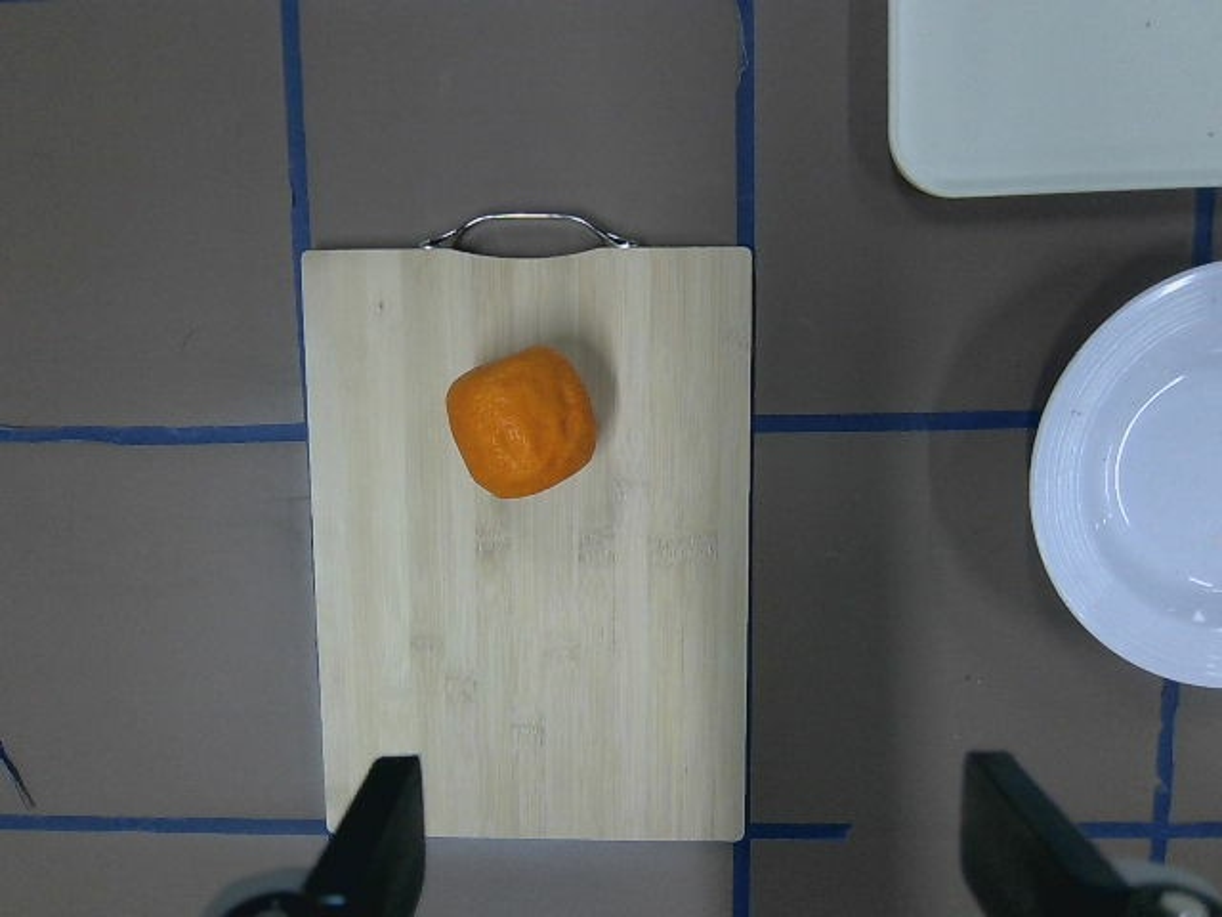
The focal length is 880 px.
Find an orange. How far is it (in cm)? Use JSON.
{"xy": [524, 428], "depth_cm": 41.9}
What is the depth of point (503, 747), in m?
0.501
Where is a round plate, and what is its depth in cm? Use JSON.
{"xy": [1127, 463], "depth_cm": 46.3}
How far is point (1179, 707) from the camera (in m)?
0.490
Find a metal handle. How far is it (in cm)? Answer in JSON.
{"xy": [455, 234], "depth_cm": 47.4}
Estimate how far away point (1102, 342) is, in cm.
44.1
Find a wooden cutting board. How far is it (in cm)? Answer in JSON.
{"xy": [545, 644], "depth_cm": 49.3}
